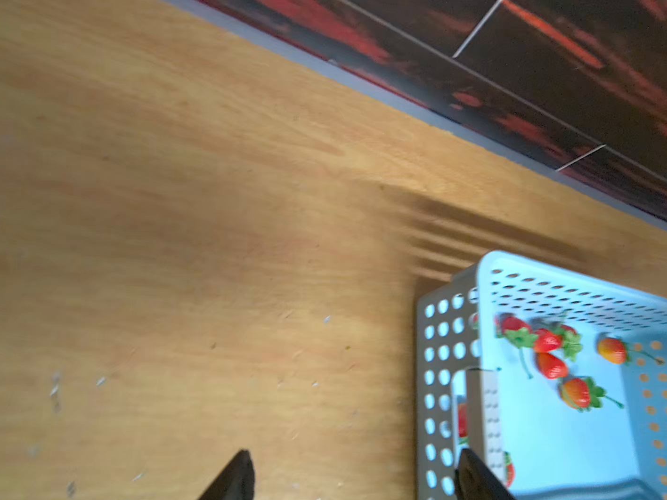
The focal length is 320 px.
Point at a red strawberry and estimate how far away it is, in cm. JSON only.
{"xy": [552, 366], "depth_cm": 29.4}
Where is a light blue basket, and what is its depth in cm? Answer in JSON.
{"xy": [608, 484], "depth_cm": 30.1}
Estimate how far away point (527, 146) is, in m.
0.38
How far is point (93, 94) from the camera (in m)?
0.20
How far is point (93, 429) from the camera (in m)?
0.16
